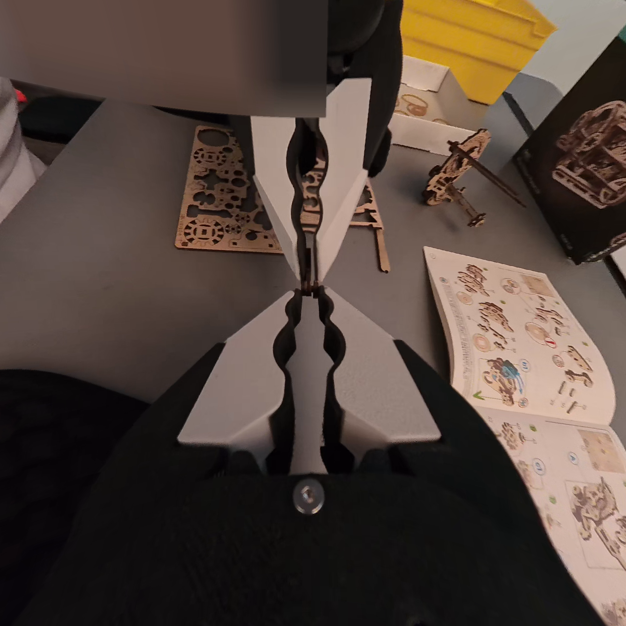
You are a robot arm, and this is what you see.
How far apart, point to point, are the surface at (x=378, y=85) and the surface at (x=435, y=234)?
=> about 18.0 centimeters
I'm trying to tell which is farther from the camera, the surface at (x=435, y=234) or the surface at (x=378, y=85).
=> the surface at (x=435, y=234)
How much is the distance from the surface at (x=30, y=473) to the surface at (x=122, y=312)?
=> about 9.2 centimeters
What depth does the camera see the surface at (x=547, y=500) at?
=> about 17.2 centimeters
